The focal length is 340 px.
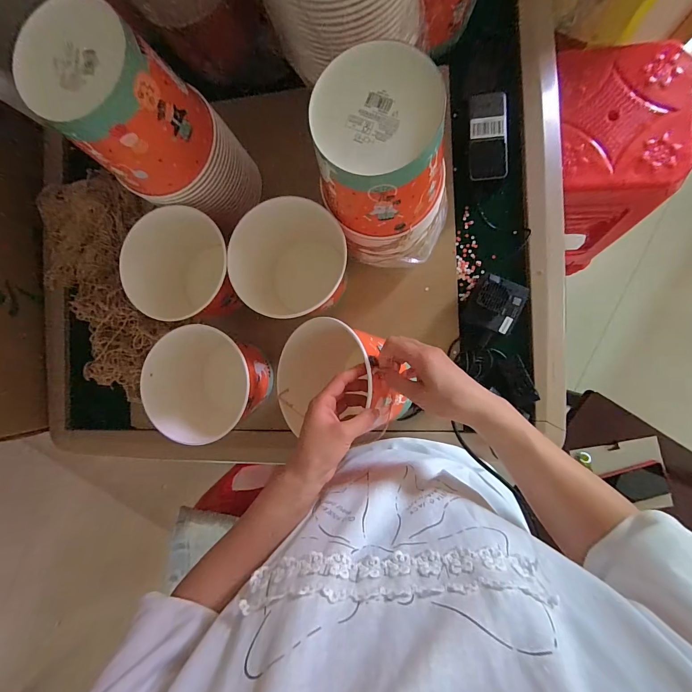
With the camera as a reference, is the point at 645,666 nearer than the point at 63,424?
Yes

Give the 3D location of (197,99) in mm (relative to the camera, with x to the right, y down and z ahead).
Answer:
(-189, -312, 429)

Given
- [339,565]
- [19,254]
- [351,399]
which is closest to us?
[339,565]

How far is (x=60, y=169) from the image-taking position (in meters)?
0.655

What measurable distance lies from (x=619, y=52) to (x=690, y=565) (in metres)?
0.915

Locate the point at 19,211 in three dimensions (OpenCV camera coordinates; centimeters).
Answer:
(-63.5, -26.1, 65.8)

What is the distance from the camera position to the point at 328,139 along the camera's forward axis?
1.095ft

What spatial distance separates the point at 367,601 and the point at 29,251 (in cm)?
86.6

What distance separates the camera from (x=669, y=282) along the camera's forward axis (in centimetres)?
123.6

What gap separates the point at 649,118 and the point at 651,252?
723mm

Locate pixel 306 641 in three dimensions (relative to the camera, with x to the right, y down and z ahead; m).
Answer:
(-0.024, 0.185, 0.212)

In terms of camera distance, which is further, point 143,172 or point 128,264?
point 128,264

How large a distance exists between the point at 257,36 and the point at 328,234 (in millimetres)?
389

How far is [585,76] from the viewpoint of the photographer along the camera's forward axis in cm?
67.8

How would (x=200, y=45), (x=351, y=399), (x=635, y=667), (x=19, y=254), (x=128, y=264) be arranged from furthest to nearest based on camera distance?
(x=19, y=254), (x=200, y=45), (x=128, y=264), (x=351, y=399), (x=635, y=667)

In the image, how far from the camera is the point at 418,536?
0.283 m

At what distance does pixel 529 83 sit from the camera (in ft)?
1.764

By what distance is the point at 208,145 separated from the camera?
1.483 feet

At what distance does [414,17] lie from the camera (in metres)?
0.399

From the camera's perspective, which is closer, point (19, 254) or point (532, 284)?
point (532, 284)

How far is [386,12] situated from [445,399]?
1.334ft

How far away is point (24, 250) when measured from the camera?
667 millimetres

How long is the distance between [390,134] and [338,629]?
1.344ft
